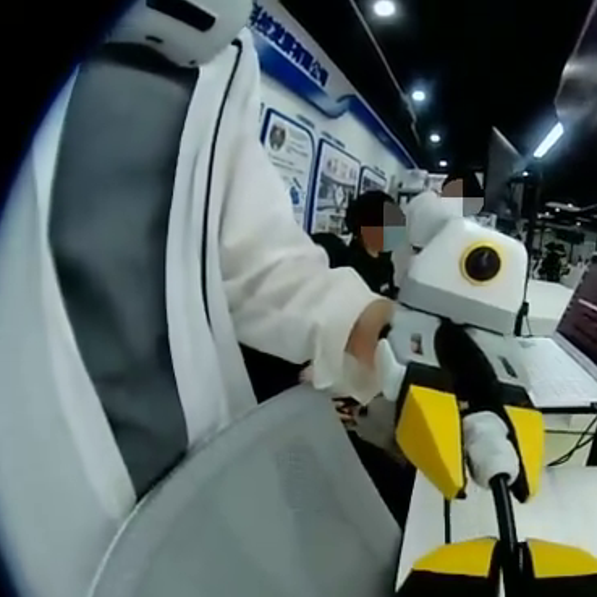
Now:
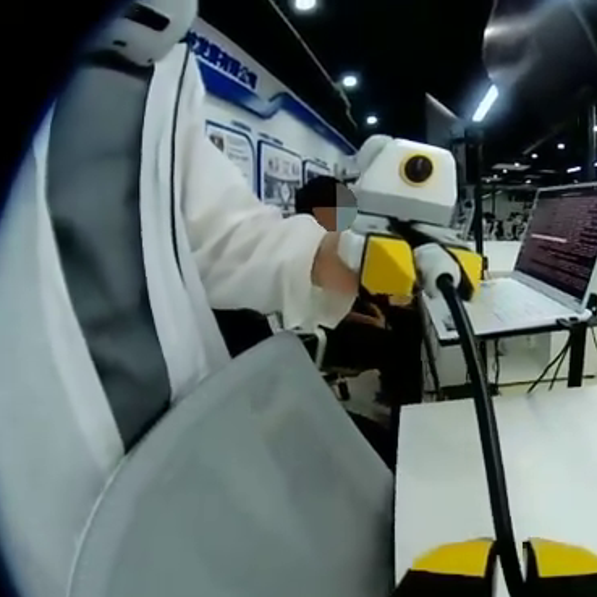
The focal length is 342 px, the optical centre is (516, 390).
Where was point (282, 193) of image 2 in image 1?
[336, 195]
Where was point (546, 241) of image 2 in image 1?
[593, 311]
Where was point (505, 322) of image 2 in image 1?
[539, 397]
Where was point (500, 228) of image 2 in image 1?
[545, 266]
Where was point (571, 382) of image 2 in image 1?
[591, 461]
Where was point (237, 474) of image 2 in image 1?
[250, 528]
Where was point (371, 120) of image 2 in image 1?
[434, 138]
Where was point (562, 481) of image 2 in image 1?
hidden
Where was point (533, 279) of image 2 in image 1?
[573, 347]
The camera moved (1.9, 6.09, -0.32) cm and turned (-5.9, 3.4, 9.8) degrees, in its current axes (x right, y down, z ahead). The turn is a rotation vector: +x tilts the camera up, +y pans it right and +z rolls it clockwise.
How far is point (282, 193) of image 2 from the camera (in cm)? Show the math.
Match in image 1: (336, 195)
Lens distortion: too large to triangulate
Estimated depth ≈ 192.0 cm
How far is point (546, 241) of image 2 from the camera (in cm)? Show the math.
Match in image 1: (593, 311)
Lens distortion: too large to triangulate
Estimated depth ≈ 68.8 cm
